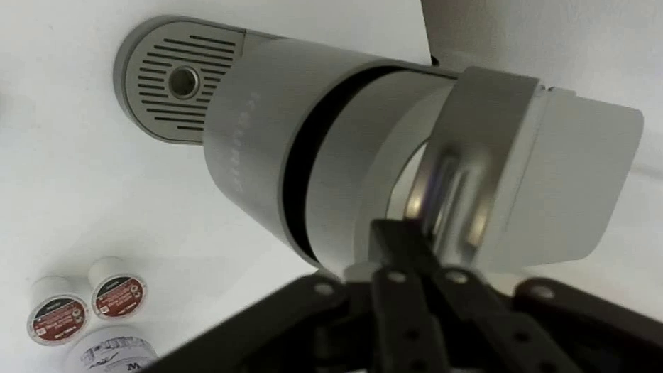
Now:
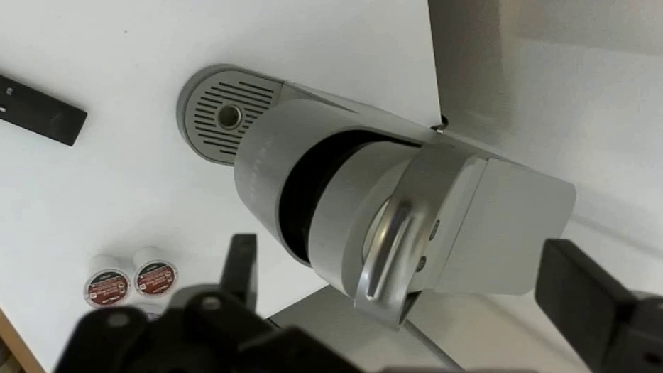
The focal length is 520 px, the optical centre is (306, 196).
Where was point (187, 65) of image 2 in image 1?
[118, 21]
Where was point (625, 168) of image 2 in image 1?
[638, 90]
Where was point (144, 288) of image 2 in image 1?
[106, 311]
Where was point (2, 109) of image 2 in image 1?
out of view
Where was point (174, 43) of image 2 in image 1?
out of view
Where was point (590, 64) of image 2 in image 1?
out of view
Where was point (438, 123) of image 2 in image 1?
[428, 65]
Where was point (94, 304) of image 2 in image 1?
[44, 342]
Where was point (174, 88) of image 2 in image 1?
[105, 53]
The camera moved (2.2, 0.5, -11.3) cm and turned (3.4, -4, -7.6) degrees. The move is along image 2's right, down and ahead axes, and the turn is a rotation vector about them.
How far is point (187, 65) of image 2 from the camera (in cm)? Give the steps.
In image 1: (118, 21)
Lens distortion: small
With the camera's turn undone = (118, 21) rotated by (-3.4, 4, 7.6) degrees = (183, 38)
Parallax in y = 38 − 65 = -27 px
Pixels from centre = 38 − 196 = -158 px
Depth = (focal length × move down − pixels from centre × move ahead) ÷ parallax = (520 × 0.5 − (-158) × (-11.3)) ÷ (-27) = (260 − 1785.4) ÷ (-27) = -1525.4 ÷ (-27) = 56.5 cm
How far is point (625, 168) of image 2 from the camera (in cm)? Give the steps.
In image 1: (638, 90)
Lens distortion: small
With the camera's turn undone = (638, 90) rotated by (-3.4, 4, 7.6) degrees = (698, 166)
Parallax in x = 698 − 625 = 73 px
Pixels from centre = 698 − 306 = 392 px
Depth = (focal length × move right − pixels from centre × move ahead) ÷ parallax = (520 × 2.2 − 392 × (-11.3)) ÷ 73 = (1144 − (-4429.6)) ÷ 73 = 5573.6 ÷ 73 = 76.4 cm
